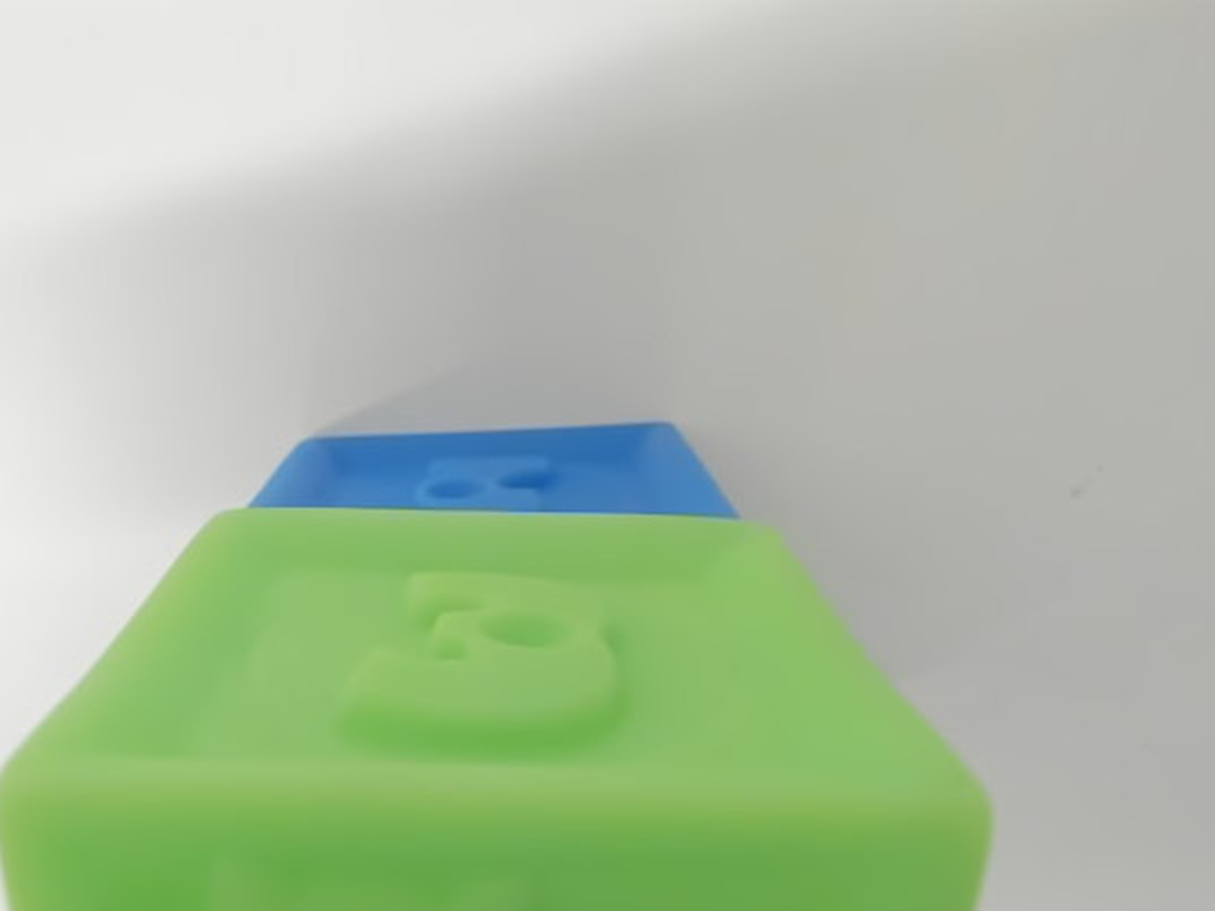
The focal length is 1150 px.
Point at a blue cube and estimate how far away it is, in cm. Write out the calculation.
Location: (622, 465)
Opposite edges: (285, 461), (706, 470)
Span in pixels = sqrt((706 - 285)^2 + (470 - 461)^2) = 421 px
Actual span: about 5.5 cm
Depth = focal length * actual span / span in pixels = 1150 * 5.5 / 421 = 15.0 cm
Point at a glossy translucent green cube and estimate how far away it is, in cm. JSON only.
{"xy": [422, 798], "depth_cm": 7.2}
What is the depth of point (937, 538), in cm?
16.5
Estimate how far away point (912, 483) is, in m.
0.163
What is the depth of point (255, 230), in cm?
15.2
